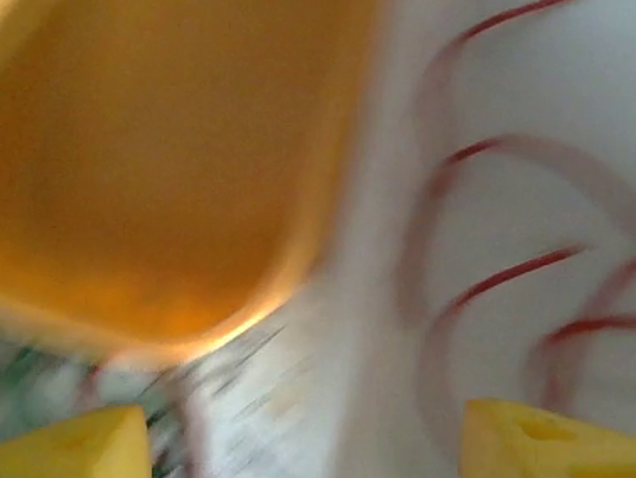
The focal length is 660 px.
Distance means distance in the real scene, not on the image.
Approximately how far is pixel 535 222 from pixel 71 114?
0.195 metres

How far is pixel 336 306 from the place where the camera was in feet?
0.813

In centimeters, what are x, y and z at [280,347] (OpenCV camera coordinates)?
(-1.4, 4.0, 25.0)

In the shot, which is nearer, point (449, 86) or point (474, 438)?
point (474, 438)

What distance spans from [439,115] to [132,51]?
0.136 m

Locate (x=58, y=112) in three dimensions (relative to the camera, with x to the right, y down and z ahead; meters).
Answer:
(-0.114, -0.055, 0.281)

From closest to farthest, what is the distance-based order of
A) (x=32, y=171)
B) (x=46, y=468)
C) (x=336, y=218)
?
(x=46, y=468) < (x=336, y=218) < (x=32, y=171)

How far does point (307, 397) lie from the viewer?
0.805 feet

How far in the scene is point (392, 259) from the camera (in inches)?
9.68

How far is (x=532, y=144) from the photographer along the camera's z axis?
23.7 centimetres

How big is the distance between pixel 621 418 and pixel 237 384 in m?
0.133

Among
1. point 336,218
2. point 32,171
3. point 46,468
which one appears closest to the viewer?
point 46,468

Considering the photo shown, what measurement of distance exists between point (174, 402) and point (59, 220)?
0.295ft

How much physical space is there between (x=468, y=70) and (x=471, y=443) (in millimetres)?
178

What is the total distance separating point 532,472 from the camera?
0.073 m

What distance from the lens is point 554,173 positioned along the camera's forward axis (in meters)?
0.234

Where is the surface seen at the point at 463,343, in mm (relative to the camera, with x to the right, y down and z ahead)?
(51, 36, 237)

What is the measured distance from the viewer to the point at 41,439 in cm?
8.0

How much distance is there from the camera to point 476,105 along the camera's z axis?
241 mm

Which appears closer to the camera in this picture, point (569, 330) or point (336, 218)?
point (569, 330)

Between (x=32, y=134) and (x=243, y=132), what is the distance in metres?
0.096

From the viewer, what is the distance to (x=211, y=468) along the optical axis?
0.817 feet

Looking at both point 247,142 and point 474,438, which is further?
point 247,142
